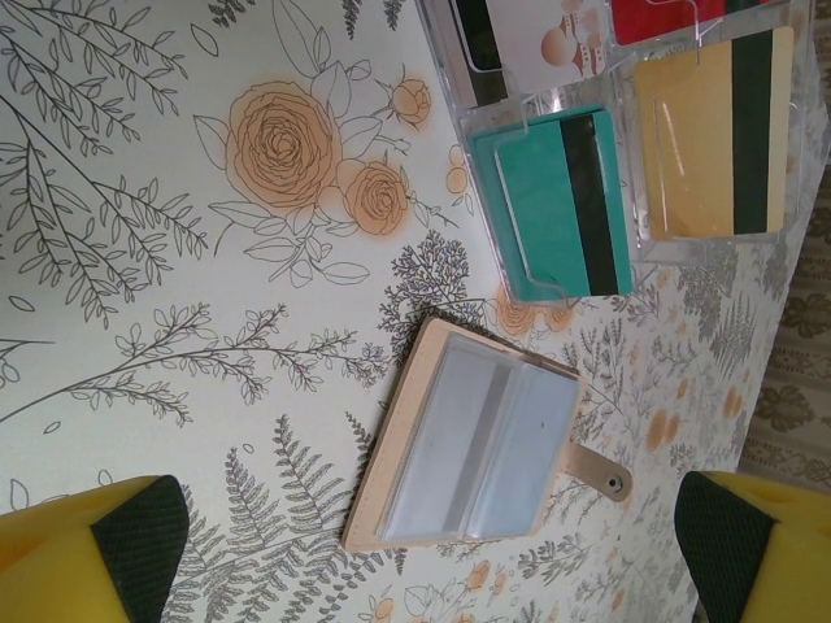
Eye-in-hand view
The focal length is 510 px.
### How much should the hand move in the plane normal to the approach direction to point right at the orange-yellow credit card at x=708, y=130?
You'd move 11.8cm right and 4.9cm up.

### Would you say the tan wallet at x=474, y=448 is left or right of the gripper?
Right, judging by the image.

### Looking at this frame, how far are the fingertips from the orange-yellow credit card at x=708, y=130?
I'd put it at 20.0cm.

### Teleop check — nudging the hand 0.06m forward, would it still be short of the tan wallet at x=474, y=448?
yes

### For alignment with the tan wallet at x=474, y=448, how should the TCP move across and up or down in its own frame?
It's 2.4cm right and 9.5cm down in the gripper's frame.

